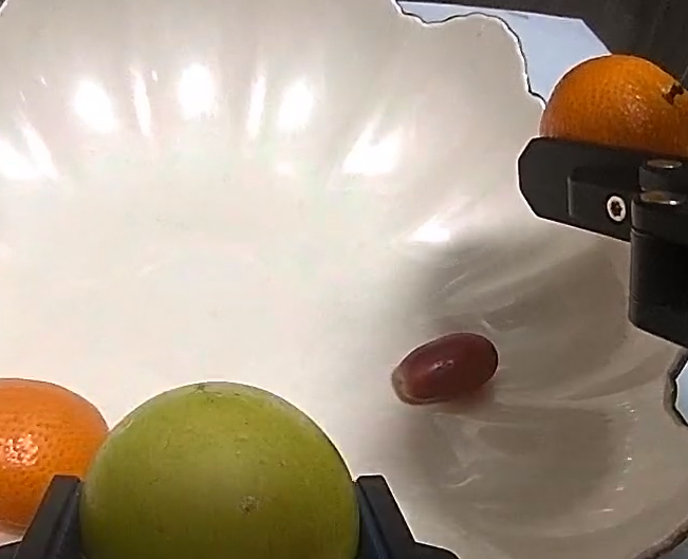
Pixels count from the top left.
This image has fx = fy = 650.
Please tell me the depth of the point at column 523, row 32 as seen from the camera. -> 36 centimeters.
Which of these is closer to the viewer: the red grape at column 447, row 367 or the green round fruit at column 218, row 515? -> The green round fruit.
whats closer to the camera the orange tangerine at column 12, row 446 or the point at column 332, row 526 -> The point at column 332, row 526.
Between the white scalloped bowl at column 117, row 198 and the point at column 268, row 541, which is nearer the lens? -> The point at column 268, row 541.
